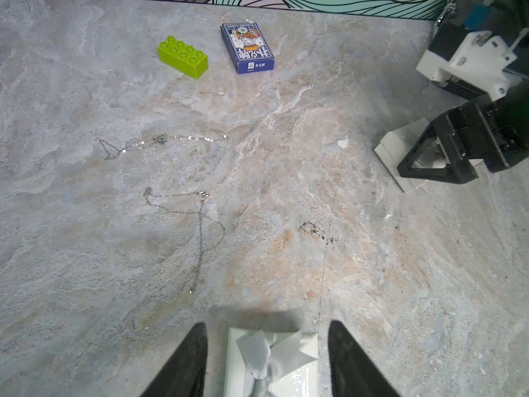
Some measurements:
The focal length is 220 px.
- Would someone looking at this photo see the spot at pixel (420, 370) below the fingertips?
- Yes
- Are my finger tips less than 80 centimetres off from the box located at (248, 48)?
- Yes
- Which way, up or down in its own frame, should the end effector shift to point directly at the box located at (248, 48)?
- Up
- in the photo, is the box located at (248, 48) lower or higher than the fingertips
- Higher
